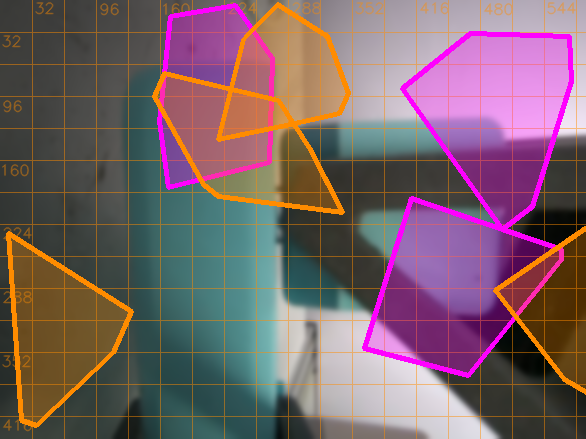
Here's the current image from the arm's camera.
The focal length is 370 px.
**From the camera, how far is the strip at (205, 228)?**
The image puts the strip at (205, 228) at a depth of 2.7 inches.

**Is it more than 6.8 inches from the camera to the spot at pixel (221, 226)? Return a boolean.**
False

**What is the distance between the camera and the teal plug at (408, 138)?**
Measured from the camera, the teal plug at (408, 138) is 3.3 inches away.

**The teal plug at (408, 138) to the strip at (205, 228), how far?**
The distance from the teal plug at (408, 138) to the strip at (205, 228) is 1.8 inches.

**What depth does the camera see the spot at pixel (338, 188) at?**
The distance between the lens and the spot at pixel (338, 188) is 3.1 inches.

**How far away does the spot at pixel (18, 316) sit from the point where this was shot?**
The camera depth at the spot at pixel (18, 316) is 3.6 inches.

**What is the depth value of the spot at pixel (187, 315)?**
Measured from the camera, the spot at pixel (187, 315) is 2.8 inches away.

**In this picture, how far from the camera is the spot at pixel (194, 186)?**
The range from the camera to the spot at pixel (194, 186) is 2.7 inches.

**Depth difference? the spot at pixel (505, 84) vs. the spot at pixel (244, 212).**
In this image, the spot at pixel (505, 84) is behind the spot at pixel (244, 212) by roughly 18.9 inches.

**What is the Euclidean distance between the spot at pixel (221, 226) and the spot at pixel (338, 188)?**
A straight line from the spot at pixel (221, 226) to the spot at pixel (338, 188) would be 1.0 inches long.

